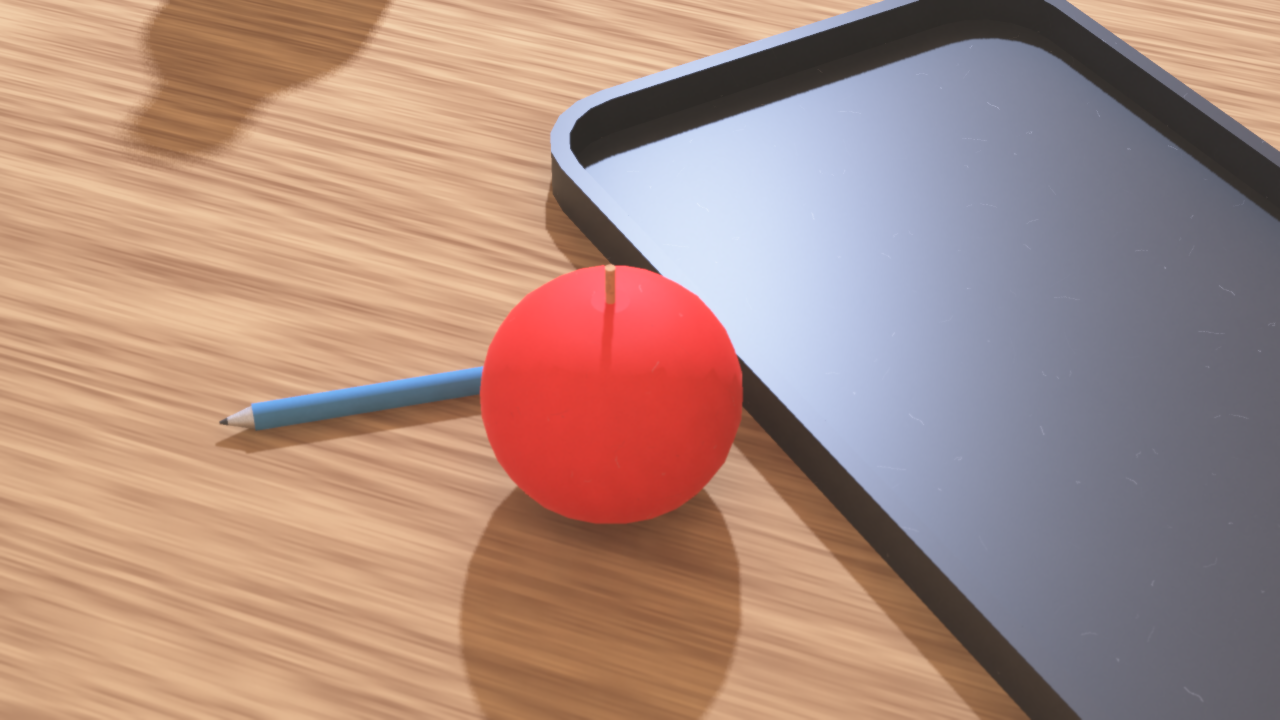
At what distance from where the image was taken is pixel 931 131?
2.148 ft

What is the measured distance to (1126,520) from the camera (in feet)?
1.718

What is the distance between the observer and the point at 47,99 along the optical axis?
0.674m

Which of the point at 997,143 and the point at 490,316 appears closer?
the point at 490,316

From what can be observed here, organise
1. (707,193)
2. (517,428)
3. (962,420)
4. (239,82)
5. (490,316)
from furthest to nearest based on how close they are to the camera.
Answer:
1. (239,82)
2. (707,193)
3. (490,316)
4. (962,420)
5. (517,428)

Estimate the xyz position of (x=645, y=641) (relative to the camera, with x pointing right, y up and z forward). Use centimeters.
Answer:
(0.1, -6.8, 49.7)

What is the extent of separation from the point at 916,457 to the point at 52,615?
22.2 cm

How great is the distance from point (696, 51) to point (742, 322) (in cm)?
14.7

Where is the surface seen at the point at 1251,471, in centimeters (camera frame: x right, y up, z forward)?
(15.9, -2.9, 53.7)

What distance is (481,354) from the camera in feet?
1.894

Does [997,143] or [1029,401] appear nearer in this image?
[1029,401]

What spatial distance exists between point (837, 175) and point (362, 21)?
0.600ft

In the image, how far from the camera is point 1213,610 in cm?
50.0

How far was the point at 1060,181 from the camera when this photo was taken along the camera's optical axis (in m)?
0.634

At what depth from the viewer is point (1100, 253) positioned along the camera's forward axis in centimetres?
60.7

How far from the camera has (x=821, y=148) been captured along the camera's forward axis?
2.125ft

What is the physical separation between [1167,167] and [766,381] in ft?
0.571
